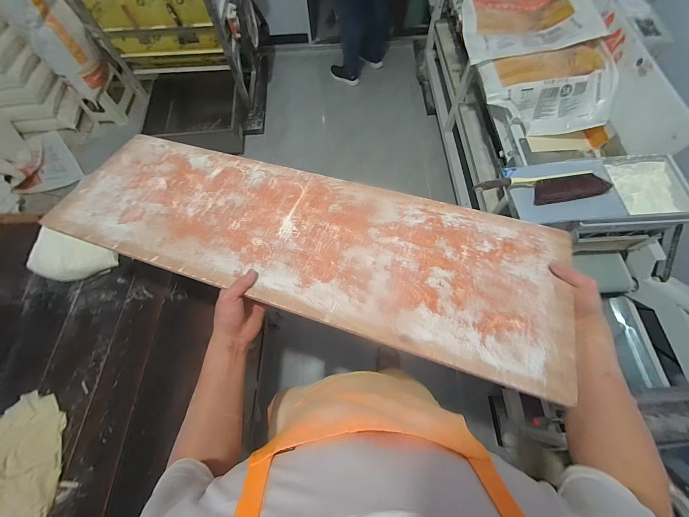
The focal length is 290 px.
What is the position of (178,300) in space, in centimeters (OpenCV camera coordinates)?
(-48.2, 12.2, 84.3)

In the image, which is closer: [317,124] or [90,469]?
[90,469]

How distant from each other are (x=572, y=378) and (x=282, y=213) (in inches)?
21.20

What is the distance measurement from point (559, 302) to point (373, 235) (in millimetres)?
317

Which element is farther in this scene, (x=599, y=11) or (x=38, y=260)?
(x=599, y=11)

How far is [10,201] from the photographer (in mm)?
1743

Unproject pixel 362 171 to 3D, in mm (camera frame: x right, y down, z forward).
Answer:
(120, -587, 1962)

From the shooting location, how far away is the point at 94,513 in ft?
2.23

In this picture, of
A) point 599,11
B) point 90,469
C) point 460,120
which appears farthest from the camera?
point 460,120

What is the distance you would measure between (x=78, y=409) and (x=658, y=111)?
6.502 feet

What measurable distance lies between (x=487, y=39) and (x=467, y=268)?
1294mm

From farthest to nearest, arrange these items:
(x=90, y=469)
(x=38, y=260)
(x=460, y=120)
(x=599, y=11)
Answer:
1. (x=460, y=120)
2. (x=599, y=11)
3. (x=38, y=260)
4. (x=90, y=469)

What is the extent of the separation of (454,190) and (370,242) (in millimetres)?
1421

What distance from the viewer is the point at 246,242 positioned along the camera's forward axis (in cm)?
54.2

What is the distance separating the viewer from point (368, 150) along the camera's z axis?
207.6cm

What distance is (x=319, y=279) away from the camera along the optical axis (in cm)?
49.5

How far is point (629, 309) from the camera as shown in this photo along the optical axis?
112.1 cm

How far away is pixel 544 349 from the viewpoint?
42.1cm

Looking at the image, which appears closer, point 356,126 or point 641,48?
point 641,48

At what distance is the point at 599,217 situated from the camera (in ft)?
2.83

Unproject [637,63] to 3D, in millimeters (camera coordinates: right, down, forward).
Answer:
(1046, -697, 1033)

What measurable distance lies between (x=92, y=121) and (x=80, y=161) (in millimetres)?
301

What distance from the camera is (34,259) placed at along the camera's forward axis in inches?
33.75
